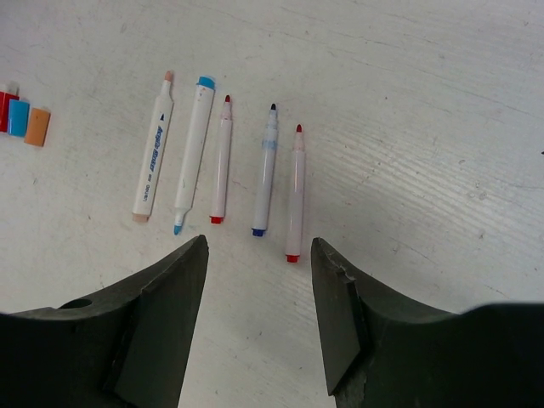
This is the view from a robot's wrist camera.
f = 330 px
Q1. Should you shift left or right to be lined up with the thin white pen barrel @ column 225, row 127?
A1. Left

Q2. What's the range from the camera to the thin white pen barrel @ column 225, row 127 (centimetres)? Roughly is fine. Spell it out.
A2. Twenty-three centimetres

